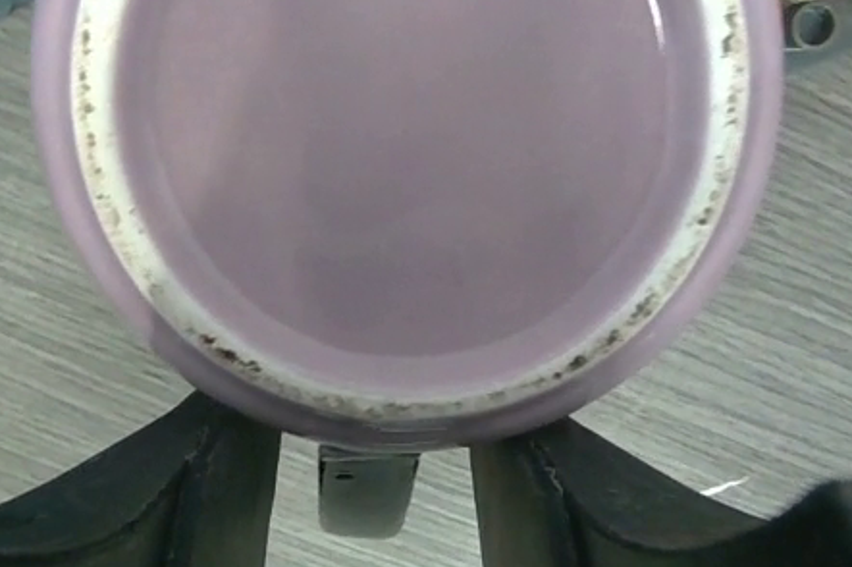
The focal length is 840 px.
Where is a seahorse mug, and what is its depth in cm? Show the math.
Location: (411, 26)
Opposite edges: (37, 128), (775, 128)
Span in pixels = 775 − 37 = 738 px
Actual span ≈ 7.7 cm
Depth = focal length × actual span ÷ span in pixels = 840 × 7.7 ÷ 738 = 8.8 cm
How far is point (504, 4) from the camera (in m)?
0.083
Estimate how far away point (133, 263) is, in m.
0.090
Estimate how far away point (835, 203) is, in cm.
17.5
